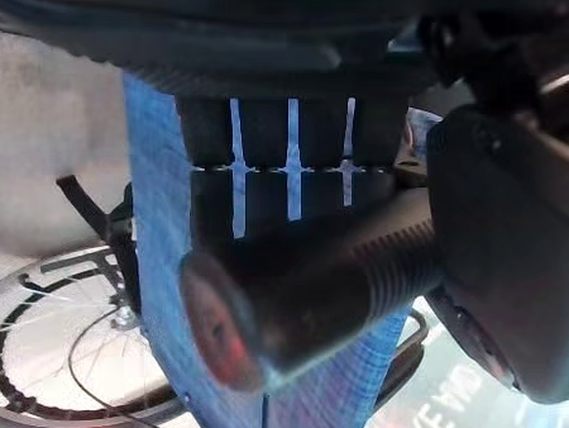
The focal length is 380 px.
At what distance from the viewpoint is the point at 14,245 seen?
0.733 m

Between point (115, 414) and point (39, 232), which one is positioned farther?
point (39, 232)

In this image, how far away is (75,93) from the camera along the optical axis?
2.359ft

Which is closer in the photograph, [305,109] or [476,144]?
[476,144]

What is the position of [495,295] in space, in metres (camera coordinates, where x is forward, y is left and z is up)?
(0.068, -0.039, -0.015)

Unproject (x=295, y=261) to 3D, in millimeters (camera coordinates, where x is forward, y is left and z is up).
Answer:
(83, -2, -10)

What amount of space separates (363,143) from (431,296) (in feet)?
0.169

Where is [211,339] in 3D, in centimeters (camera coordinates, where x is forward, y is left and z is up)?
(8.4, 1.6, -2.8)

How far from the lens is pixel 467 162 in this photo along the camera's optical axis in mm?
64

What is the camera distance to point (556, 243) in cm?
5.2

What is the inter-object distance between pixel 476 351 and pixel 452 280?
0.061 feet

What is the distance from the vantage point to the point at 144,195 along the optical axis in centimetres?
36.3

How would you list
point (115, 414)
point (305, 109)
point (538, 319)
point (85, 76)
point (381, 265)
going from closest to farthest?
point (538, 319) → point (381, 265) → point (305, 109) → point (115, 414) → point (85, 76)

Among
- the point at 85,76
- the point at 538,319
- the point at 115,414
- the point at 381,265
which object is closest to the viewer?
the point at 538,319

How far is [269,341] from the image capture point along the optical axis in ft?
0.246

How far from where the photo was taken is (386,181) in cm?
12.1

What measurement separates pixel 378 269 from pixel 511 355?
30mm

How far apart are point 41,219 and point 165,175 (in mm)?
555

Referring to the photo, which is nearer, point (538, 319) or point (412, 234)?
point (538, 319)

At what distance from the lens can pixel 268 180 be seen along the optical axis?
12.8cm

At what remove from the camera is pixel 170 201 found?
33.4 centimetres

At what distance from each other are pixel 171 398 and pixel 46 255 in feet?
1.301

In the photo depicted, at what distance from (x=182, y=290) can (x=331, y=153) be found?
64 millimetres
